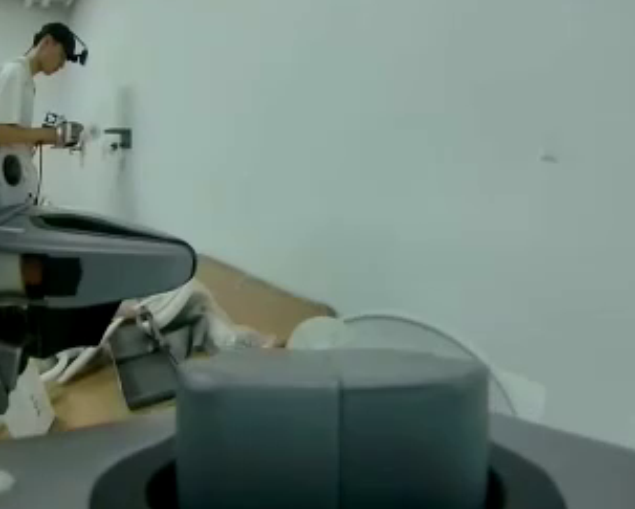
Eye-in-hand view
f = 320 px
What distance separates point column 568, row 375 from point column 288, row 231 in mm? 668mm
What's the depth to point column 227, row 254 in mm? 979mm
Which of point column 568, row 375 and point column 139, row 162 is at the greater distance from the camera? Point column 139, row 162
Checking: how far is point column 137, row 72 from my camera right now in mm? 1247mm
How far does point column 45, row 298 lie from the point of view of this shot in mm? 122mm
